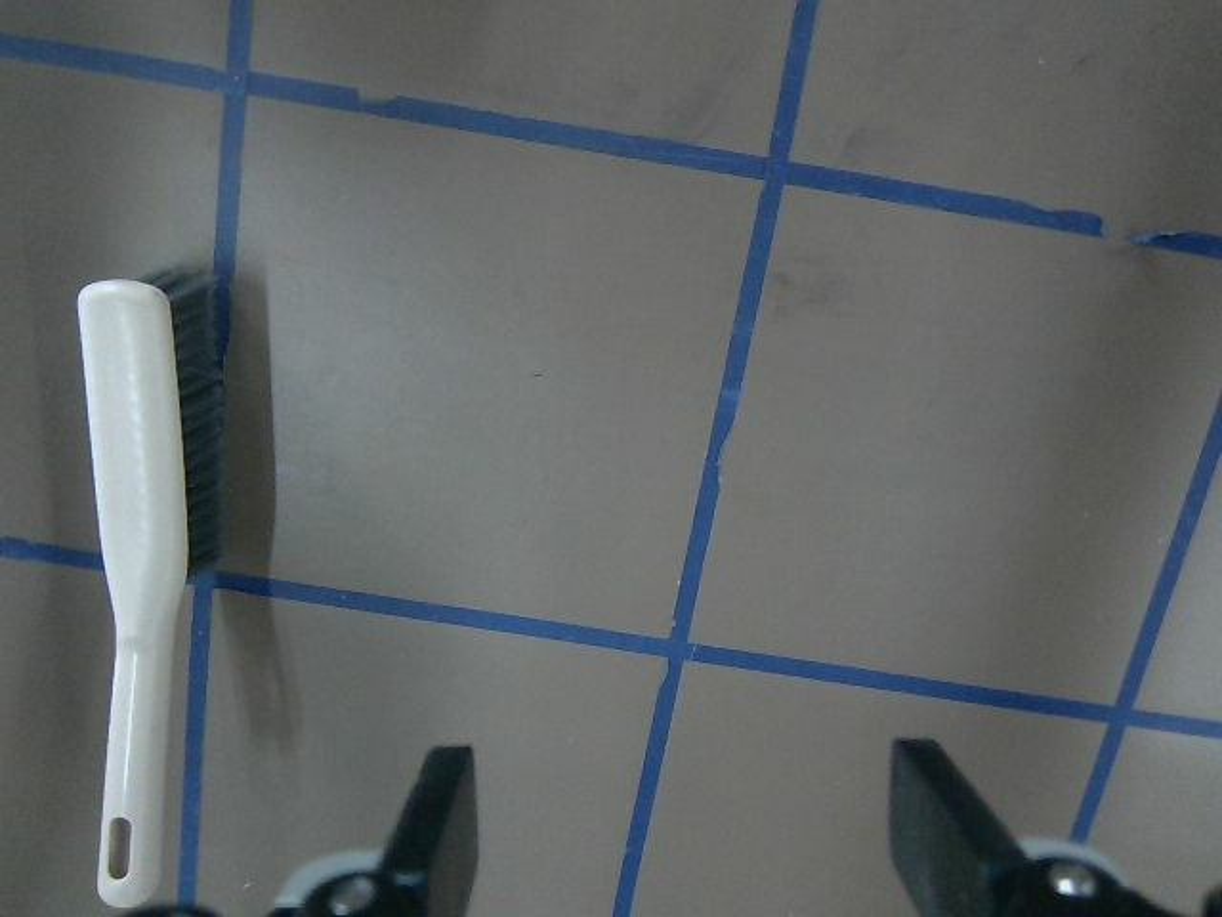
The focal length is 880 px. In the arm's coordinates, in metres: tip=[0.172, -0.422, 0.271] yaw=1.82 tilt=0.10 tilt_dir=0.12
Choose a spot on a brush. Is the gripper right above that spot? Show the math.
Brush: at (146, 329)
Going straight down, the gripper lands at: (648, 472)
Offset right in the picture: about -0.207 m
Offset up in the picture: about 0.074 m
Picture right, in the arm's axes = (cos(yaw), sin(yaw)) = (cos(1.82), sin(1.82)) = (-0.247, 0.969)
Picture up, in the arm's axes = (-sin(yaw), cos(yaw)) = (-0.969, -0.247)
Move = offset right * picture right + offset up * picture up = -0.207 * (-0.247, 0.969) + 0.074 * (-0.969, -0.247) = (-0.021, -0.219) m
New position = tip + move = (0.172, -0.422) + (-0.021, -0.219) = (0.151, -0.641) m
Distance to move = sqrt((-0.021)^2 + (-0.219)^2) = 0.220 m
Lined up (within 0.02 m)? 0.220 >= 0.02, so no
